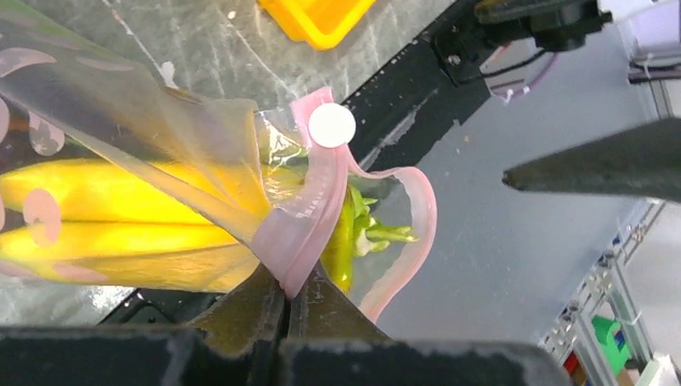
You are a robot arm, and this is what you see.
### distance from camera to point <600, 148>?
16.9 centimetres

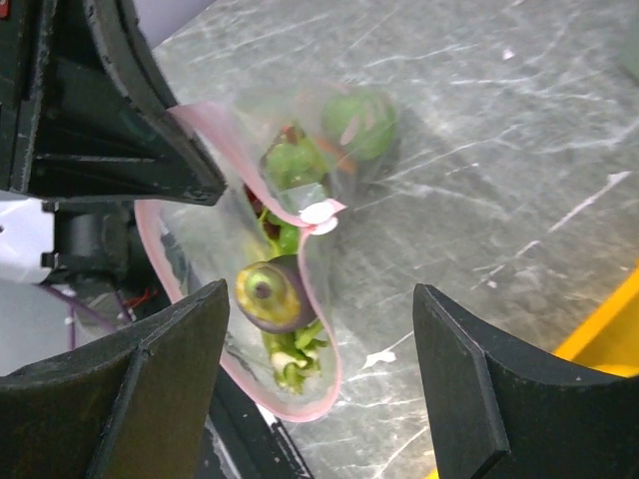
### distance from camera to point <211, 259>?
50.4 centimetres

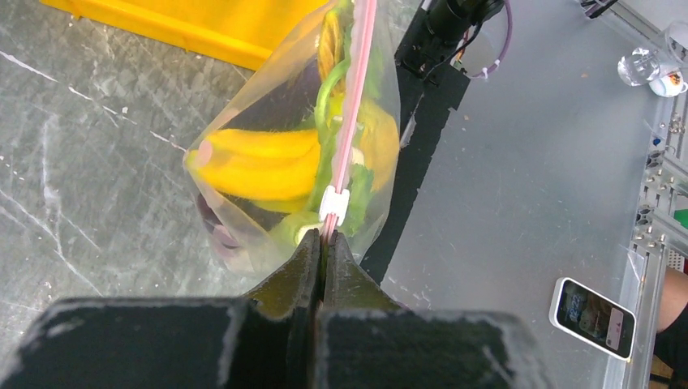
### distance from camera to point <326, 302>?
7.9 centimetres

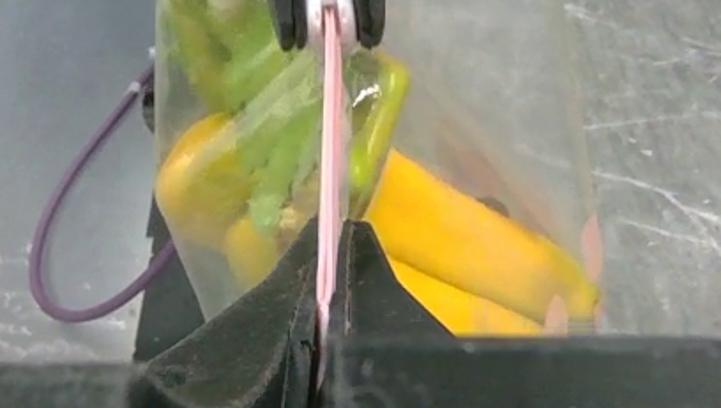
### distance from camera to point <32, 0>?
62.1 centimetres

